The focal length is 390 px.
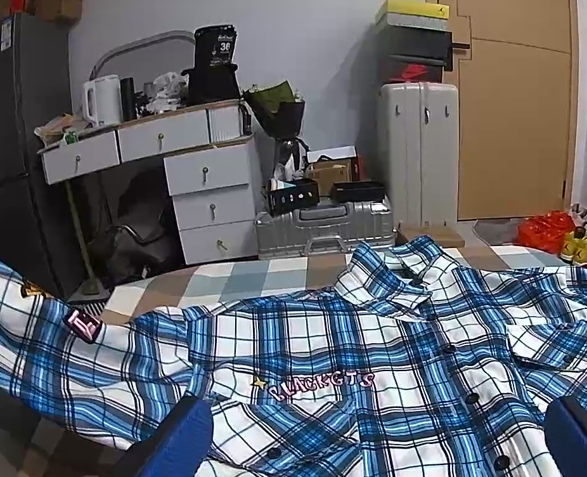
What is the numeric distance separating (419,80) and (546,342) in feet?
4.28

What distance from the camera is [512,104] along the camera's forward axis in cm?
171.7

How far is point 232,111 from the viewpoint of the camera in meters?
1.41

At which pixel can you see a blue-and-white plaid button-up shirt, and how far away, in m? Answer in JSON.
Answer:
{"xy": [378, 427], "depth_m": 0.282}

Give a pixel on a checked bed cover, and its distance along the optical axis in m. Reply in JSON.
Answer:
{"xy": [264, 281], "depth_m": 0.565}

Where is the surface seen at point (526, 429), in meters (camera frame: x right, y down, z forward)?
(0.170, 0.142, 0.230)

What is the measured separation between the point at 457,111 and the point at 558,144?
0.96 meters

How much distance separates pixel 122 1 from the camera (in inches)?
62.20

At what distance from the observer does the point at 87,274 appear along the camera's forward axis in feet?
5.55

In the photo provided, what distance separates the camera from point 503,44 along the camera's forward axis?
5.282ft

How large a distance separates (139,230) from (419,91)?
1.22 meters

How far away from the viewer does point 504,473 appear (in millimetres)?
212

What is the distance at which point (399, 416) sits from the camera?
0.29 meters

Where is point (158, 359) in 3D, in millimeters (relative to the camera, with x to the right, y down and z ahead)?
(-130, 107, 341)

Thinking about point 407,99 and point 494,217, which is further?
point 494,217

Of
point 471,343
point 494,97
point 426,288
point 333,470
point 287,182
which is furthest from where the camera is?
point 494,97

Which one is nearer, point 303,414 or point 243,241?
point 303,414

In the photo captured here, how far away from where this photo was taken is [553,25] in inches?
60.45

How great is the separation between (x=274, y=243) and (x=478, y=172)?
121.7 centimetres
